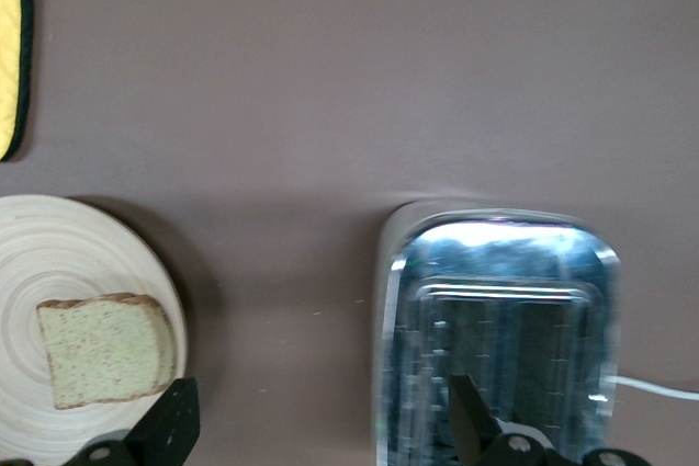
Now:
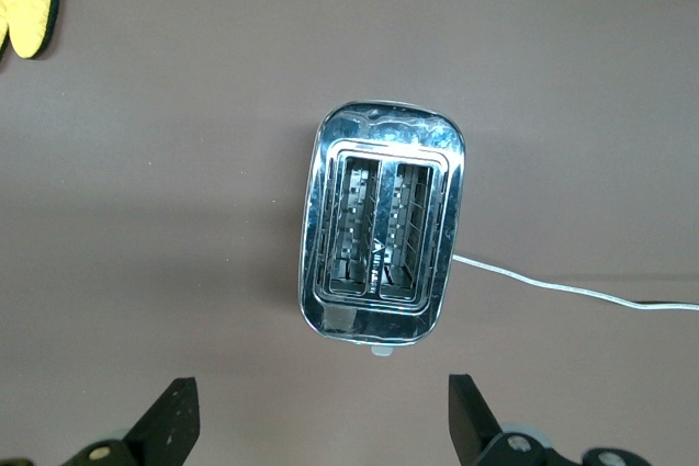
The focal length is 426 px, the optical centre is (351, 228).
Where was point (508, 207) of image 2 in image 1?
[625, 295]
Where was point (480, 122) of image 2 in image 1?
[579, 189]
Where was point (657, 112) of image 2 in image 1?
out of view
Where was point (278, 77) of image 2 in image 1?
[311, 155]
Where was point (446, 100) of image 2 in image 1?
[532, 165]
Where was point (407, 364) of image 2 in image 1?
out of view
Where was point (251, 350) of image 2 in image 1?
out of view
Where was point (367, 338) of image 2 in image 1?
out of view
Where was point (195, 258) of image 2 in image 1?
[223, 390]
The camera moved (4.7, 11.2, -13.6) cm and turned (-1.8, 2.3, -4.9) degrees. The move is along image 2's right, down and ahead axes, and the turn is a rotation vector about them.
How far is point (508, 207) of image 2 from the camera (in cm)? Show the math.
In image 1: (625, 295)
Lens distortion: small
Without the rotation = (625, 295) rotated by (1.8, -2.3, 4.9) degrees = (594, 302)
Disparity in y = 302 − 207 = 95 px
Pixels from centre = 302 − 228 = 74 px
Depth = (focal length × move down − pixels from centre × move ahead) / disparity = (426 × 11.2 − 74 × (-13.6)) / 95 = (4771.2 − (-1006.4)) / 95 = 5777.6 / 95 = 60.8 cm
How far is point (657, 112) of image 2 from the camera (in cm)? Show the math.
In image 1: out of view, so can't triangulate
Depth ≈ 58.5 cm
